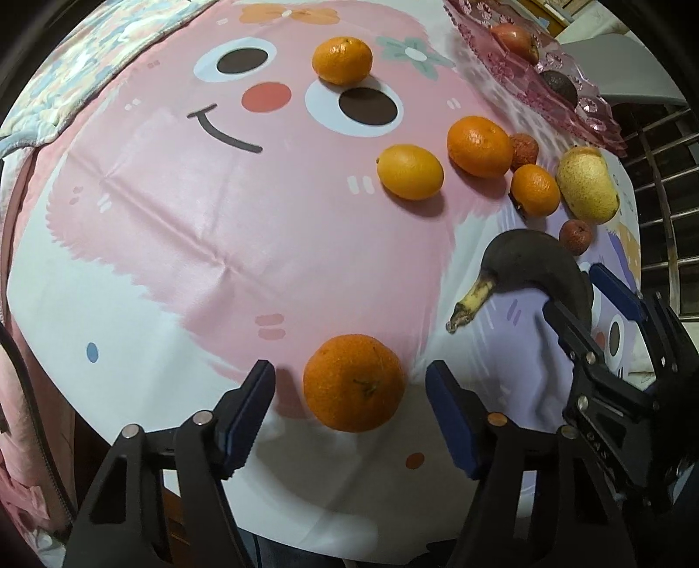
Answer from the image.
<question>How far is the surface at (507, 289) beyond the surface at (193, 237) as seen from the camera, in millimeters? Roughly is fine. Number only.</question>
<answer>33</answer>
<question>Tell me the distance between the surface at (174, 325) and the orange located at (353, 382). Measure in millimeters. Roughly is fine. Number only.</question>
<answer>97</answer>
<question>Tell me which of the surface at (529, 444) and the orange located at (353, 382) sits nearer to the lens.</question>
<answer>surface at (529, 444)</answer>
